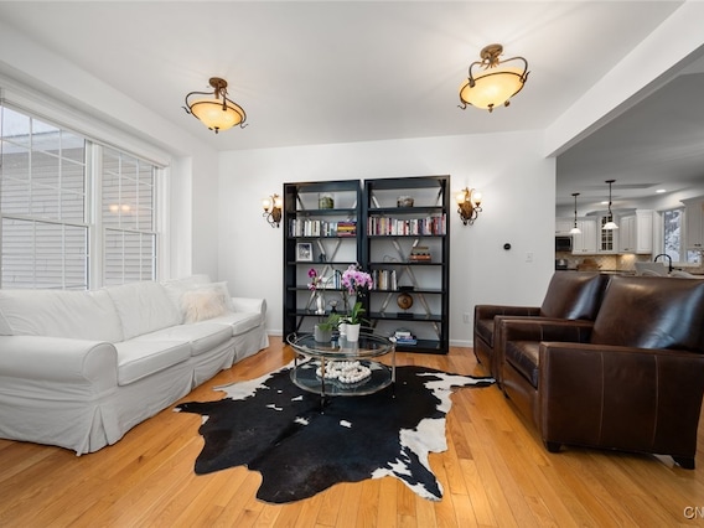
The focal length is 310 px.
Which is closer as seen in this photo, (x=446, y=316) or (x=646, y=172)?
(x=446, y=316)

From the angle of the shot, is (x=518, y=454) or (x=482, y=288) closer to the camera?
(x=518, y=454)

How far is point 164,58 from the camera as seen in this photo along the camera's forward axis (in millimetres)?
2407

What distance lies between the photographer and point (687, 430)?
1708 millimetres

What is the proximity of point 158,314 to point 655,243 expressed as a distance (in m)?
10.1

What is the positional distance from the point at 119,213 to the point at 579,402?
4.25 metres

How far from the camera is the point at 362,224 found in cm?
391

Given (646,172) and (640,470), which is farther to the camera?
(646,172)

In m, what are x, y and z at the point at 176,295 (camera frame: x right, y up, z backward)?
(-1.89, -0.34, -3.21)

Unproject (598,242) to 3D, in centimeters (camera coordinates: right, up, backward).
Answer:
(664, 59, -873)

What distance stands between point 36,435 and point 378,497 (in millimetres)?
2022

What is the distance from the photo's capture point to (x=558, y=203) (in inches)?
322

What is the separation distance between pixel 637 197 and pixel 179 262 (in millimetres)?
9842

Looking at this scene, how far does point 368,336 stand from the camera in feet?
9.42

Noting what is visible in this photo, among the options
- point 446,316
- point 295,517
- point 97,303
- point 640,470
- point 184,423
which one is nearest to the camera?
point 295,517

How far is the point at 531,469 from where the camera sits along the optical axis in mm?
1698

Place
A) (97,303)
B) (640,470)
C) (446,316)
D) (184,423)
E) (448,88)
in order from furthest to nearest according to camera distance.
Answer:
(446,316), (448,88), (97,303), (184,423), (640,470)

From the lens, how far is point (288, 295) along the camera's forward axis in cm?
408

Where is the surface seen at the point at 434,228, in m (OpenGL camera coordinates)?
(0.99, 0.43, -3.81)

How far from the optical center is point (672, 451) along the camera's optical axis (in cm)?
173

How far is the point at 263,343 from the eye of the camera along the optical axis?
3.75 meters

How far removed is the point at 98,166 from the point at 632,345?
15.0 feet

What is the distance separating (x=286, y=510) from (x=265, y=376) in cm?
163
